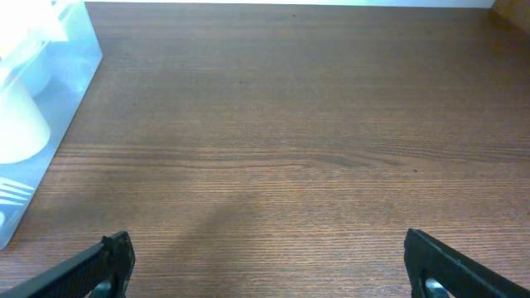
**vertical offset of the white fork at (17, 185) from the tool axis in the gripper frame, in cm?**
down 5.2cm

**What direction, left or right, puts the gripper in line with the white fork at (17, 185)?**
left

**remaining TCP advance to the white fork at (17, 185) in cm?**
12.0cm

